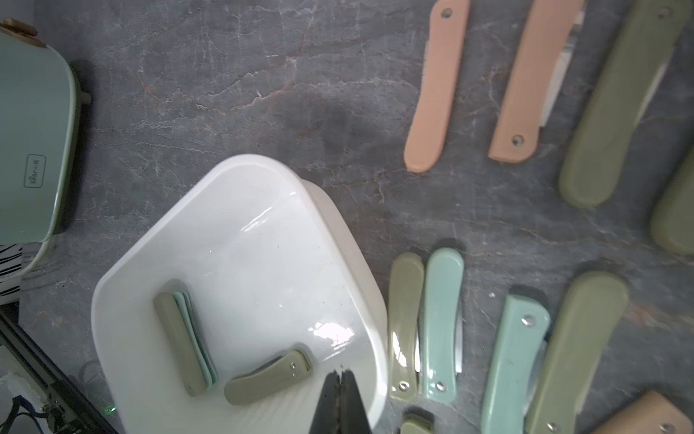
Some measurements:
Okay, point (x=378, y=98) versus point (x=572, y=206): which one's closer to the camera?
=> point (x=572, y=206)
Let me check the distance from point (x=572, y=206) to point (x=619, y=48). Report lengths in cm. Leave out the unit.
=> 7.5
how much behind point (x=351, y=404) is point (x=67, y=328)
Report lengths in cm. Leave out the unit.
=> 28.9
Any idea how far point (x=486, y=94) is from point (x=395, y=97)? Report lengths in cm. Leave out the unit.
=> 5.6
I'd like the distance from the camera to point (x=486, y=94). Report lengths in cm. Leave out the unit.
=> 15.0
